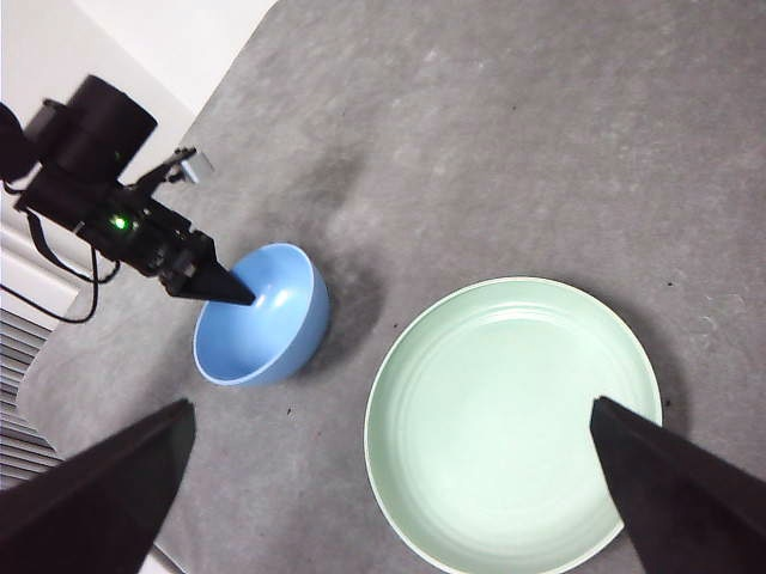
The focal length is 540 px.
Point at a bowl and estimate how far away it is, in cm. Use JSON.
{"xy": [263, 317], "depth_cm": 51.9}
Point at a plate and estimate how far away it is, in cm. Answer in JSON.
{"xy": [516, 420], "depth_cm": 36.4}
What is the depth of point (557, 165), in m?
0.458
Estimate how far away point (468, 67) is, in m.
0.583
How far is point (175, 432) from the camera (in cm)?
11.3
